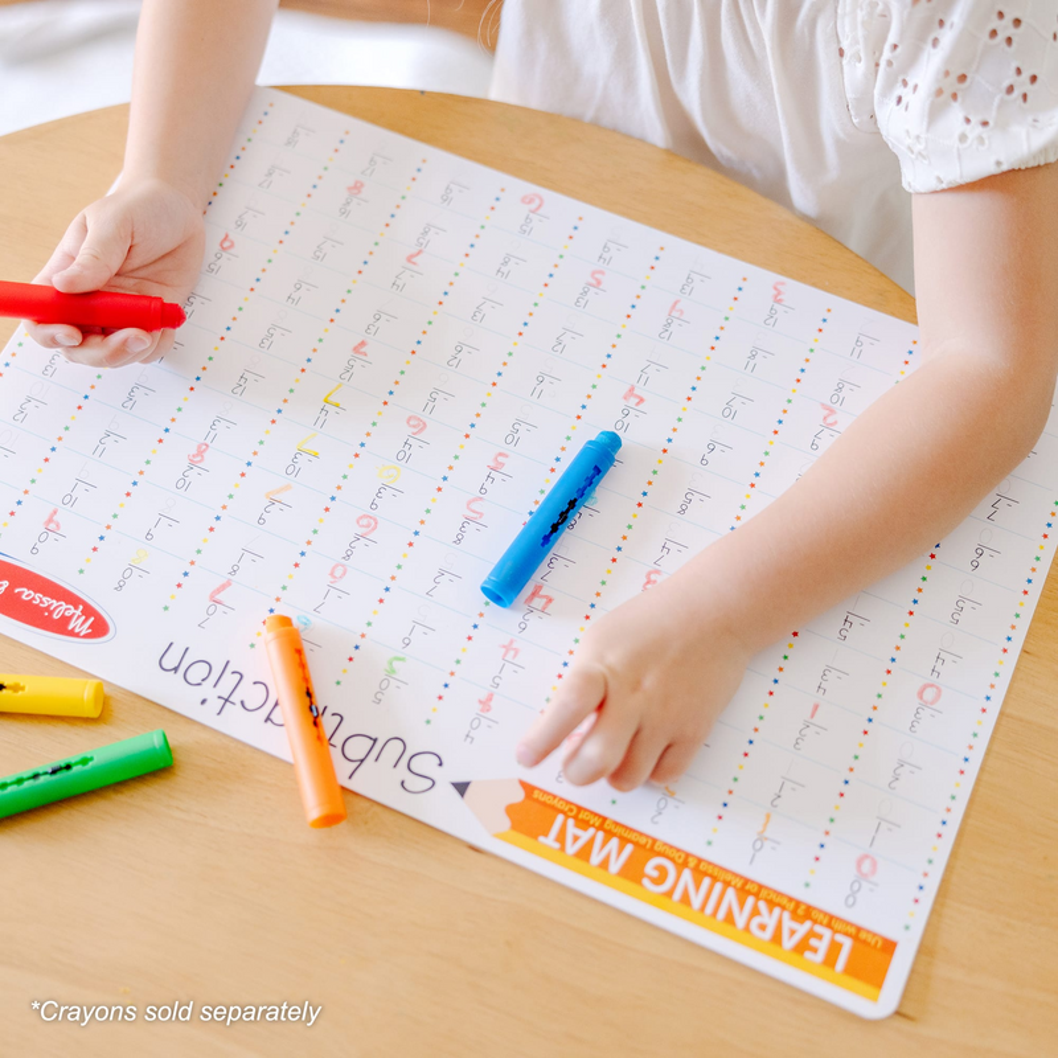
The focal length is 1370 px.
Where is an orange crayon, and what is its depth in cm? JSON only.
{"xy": [304, 724], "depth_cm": 48.8}
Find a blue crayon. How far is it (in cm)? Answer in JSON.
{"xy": [550, 520], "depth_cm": 52.0}
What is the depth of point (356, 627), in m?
0.511
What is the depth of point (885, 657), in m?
0.511
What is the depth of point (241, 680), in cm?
50.4
